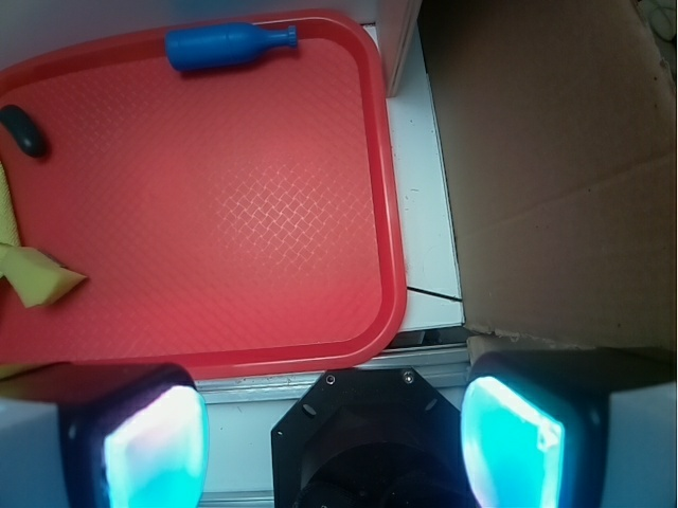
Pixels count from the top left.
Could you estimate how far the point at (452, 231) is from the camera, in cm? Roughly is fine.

30

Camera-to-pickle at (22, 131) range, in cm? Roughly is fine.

30

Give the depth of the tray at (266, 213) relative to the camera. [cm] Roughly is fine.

31

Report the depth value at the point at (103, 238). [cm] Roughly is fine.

31

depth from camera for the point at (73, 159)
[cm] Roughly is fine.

31

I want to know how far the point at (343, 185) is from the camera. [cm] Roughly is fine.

31

